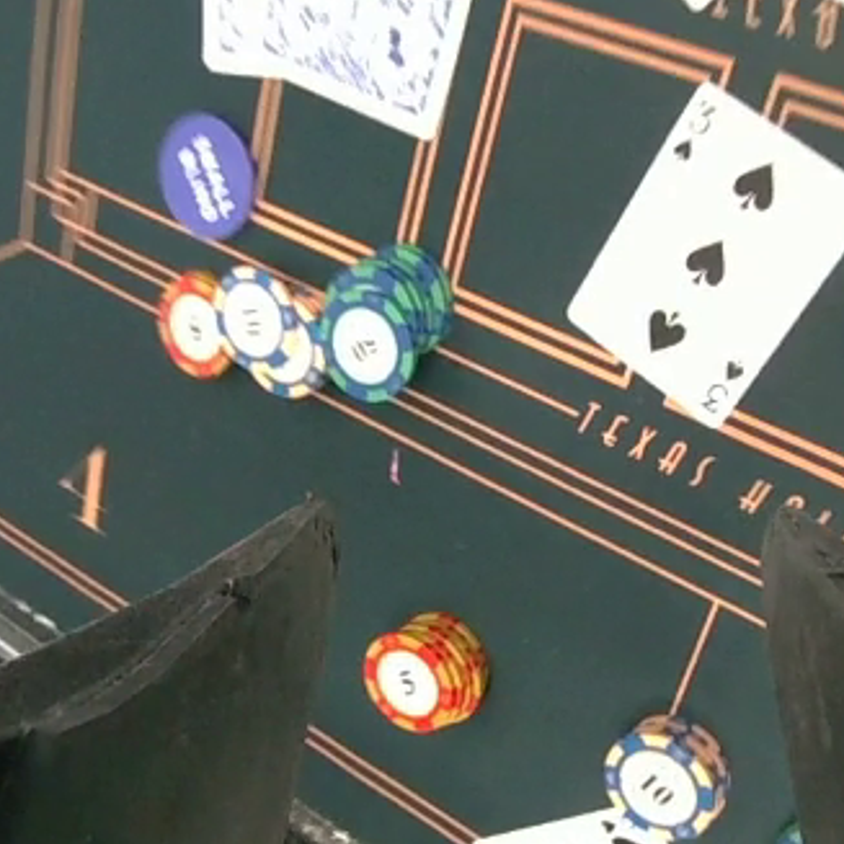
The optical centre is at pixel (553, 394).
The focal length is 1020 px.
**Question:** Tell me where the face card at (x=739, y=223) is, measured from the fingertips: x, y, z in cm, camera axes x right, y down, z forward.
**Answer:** (5.8, -7.2, 15.7)

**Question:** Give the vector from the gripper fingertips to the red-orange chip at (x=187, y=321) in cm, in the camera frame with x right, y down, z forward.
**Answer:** (-14.6, -4.9, 25.7)

